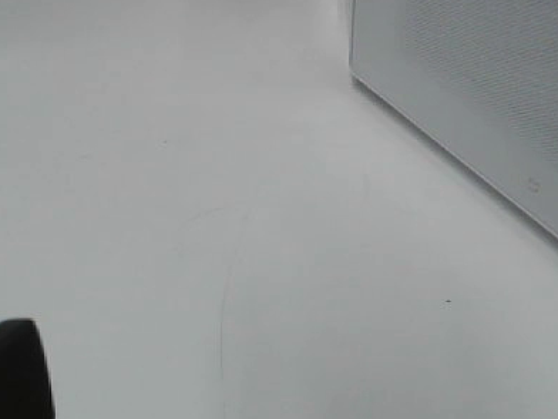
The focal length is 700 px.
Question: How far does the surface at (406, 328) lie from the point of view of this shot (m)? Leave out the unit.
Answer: 0.402

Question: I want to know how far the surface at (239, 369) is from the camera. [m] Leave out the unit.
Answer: 0.391

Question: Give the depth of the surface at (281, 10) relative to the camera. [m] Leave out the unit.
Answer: 0.614

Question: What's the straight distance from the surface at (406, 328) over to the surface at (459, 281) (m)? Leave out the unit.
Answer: 0.048

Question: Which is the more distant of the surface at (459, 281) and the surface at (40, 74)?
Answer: surface at (40, 74)

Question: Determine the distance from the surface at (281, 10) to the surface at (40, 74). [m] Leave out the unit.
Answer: 0.205

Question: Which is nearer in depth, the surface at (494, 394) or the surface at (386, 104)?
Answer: surface at (494, 394)

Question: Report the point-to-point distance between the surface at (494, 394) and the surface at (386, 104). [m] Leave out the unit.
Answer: 0.237

